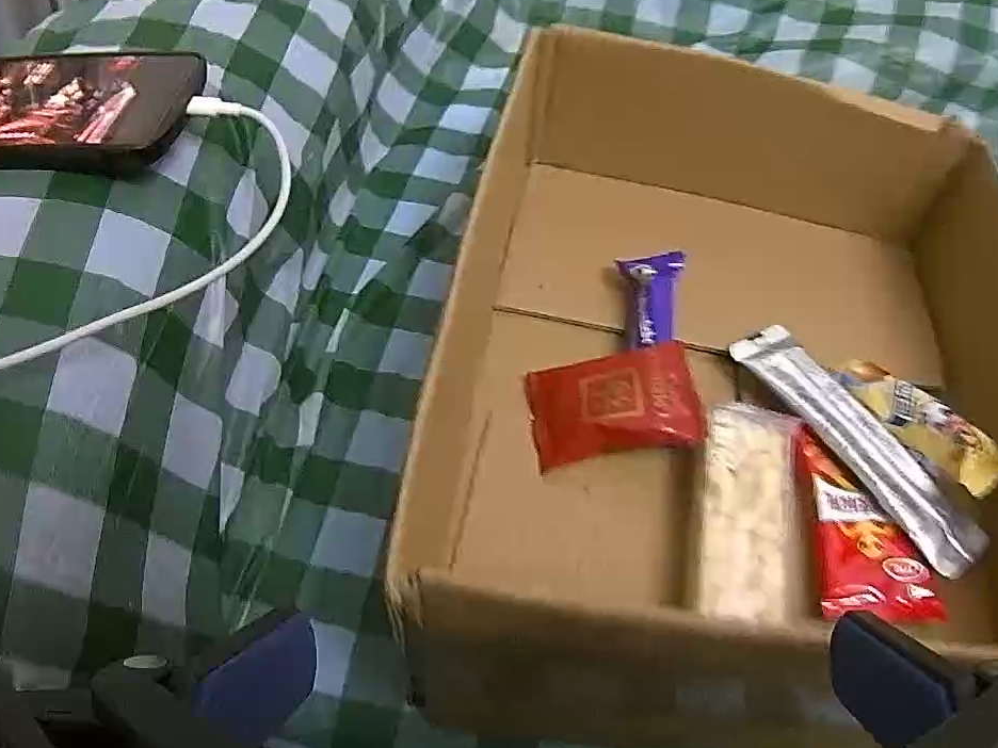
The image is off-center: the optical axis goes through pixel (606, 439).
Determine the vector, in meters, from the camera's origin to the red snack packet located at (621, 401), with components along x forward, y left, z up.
(0.365, -0.020, 0.010)
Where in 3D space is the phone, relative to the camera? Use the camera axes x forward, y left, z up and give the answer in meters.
(0.269, 0.206, 0.130)
